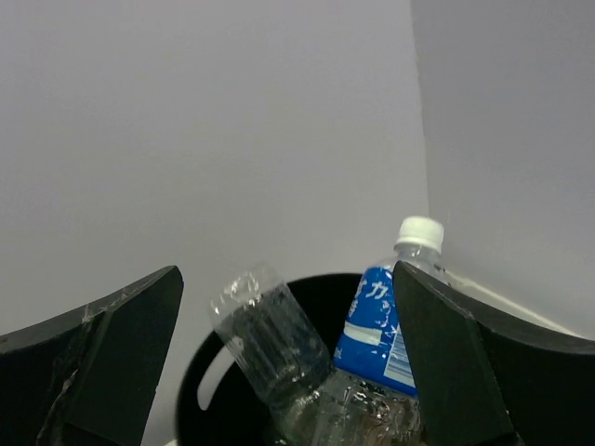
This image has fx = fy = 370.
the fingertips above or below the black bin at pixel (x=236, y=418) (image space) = Above.
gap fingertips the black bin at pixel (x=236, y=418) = 0.22 m.
